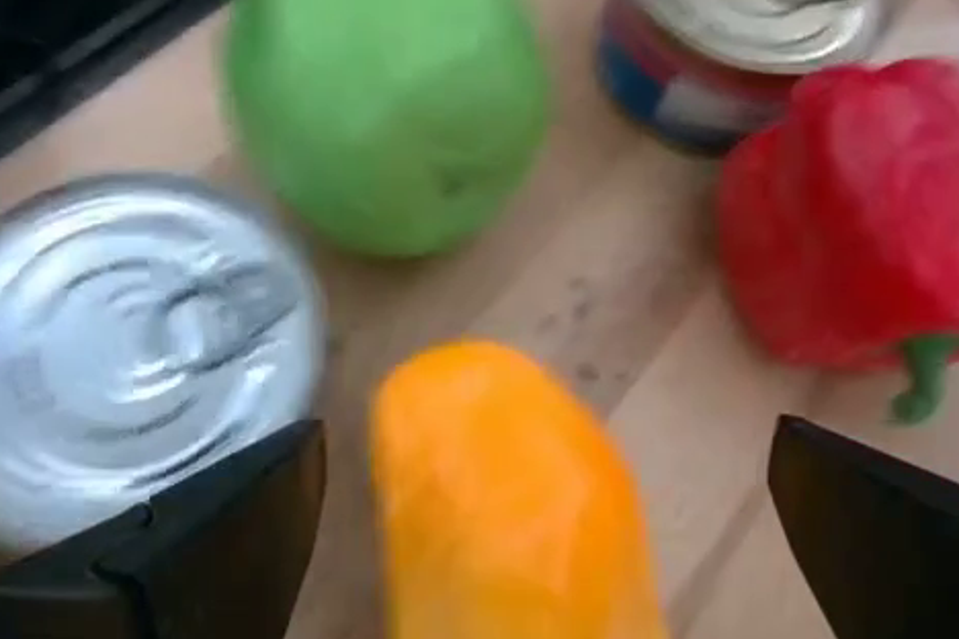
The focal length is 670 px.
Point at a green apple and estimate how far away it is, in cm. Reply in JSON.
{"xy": [386, 95], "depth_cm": 13.1}
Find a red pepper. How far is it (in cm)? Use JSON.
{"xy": [906, 220], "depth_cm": 13.7}
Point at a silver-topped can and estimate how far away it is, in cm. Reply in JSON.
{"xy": [109, 351], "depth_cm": 13.2}
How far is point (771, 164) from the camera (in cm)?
16.3
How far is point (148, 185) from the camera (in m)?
0.143
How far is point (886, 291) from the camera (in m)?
0.141
